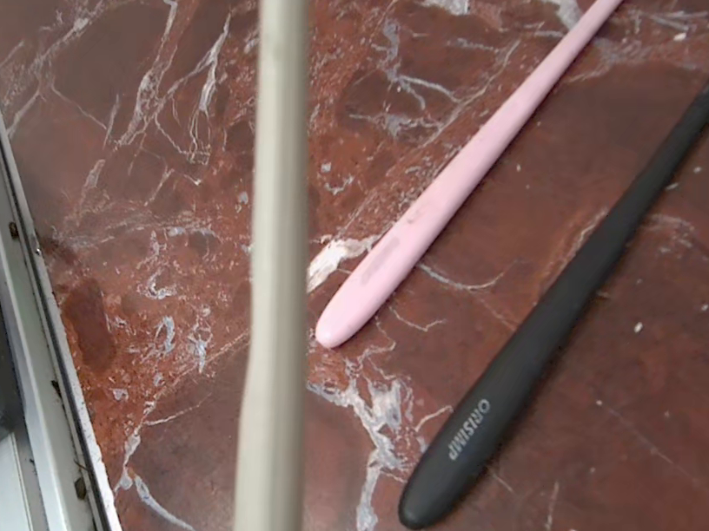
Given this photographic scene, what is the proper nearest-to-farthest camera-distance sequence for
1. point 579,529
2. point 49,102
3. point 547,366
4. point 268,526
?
point 268,526 → point 579,529 → point 547,366 → point 49,102

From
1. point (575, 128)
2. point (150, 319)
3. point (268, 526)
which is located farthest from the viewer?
point (150, 319)

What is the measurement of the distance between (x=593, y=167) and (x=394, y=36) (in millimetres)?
101

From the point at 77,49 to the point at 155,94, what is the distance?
0.309ft

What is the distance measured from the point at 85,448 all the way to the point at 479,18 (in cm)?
22.3

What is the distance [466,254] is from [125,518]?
152 millimetres

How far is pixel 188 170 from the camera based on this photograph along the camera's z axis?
10.79 inches

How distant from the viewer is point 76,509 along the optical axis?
0.215m

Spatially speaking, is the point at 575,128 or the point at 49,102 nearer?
the point at 575,128

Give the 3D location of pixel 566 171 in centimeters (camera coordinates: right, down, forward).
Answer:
(6.4, -2.6, 20.6)

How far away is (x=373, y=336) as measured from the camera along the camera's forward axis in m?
0.202

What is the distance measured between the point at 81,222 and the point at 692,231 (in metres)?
0.255

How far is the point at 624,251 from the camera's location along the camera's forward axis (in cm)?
18.7

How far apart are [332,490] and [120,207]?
0.176 metres

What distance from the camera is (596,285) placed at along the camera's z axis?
0.181 m

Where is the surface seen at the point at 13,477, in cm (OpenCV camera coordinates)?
(-15.1, 8.7, 22.8)

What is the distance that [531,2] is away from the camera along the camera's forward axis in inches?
9.59

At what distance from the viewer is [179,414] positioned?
21.5 cm

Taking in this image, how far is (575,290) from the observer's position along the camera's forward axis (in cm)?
18.0

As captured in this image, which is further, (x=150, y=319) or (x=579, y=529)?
(x=150, y=319)

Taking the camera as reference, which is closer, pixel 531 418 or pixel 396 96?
pixel 531 418

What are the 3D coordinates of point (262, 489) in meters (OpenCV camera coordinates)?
(-0.012, 0.027, 0.072)

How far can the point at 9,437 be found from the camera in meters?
0.240
